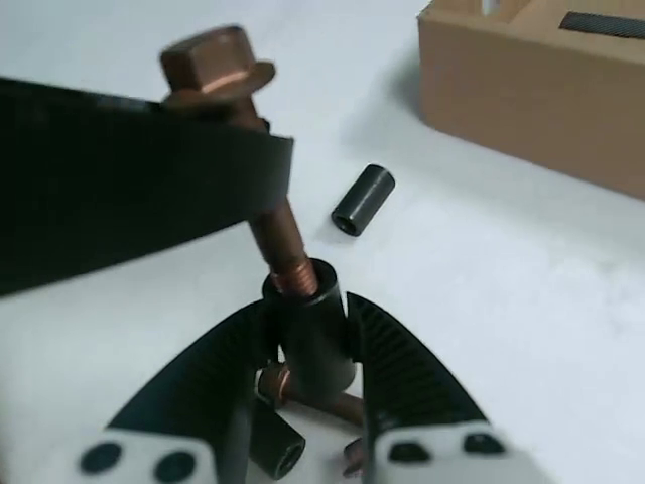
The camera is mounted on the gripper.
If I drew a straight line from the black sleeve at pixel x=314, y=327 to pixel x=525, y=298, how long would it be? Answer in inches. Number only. 4.4
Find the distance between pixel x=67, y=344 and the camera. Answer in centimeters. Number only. 22.7
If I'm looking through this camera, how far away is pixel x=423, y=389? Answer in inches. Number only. 3.6
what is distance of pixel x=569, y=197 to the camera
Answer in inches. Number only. 8.6
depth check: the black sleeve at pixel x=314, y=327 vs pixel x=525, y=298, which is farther pixel x=525, y=298
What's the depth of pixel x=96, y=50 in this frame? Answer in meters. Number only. 0.417
